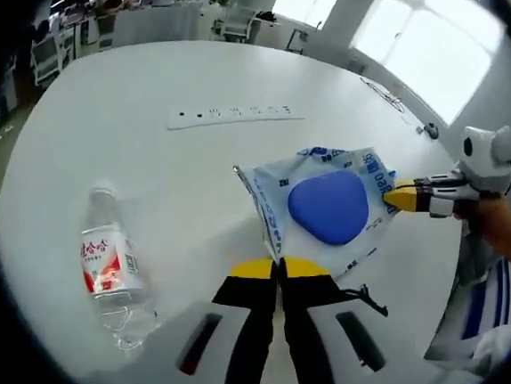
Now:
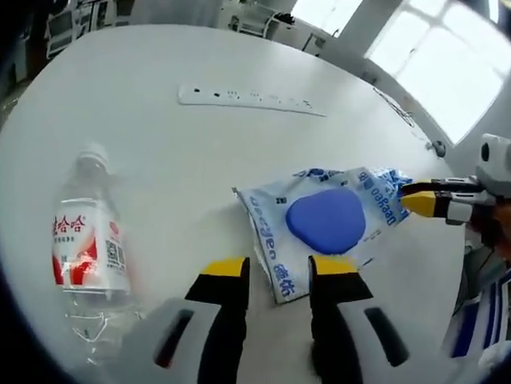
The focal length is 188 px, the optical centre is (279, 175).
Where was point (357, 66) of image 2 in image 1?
[343, 56]
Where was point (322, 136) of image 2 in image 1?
[304, 140]
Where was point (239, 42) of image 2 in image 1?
[221, 52]
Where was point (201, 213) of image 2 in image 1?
[199, 225]
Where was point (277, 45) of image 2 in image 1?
[260, 49]
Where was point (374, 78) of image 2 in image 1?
[362, 66]
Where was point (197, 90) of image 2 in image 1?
[182, 113]
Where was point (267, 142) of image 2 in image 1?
[251, 155]
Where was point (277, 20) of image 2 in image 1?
[259, 20]
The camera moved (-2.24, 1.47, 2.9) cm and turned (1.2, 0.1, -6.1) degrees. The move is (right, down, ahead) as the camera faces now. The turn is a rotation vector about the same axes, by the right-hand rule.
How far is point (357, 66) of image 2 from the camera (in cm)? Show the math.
In image 1: (343, 56)
Lens distortion: too large to triangulate
Depth by eye ≈ 134.4 cm
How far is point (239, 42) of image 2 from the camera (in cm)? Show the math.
In image 1: (221, 52)
Lens distortion: too large to triangulate
Depth by eye ≈ 51.6 cm
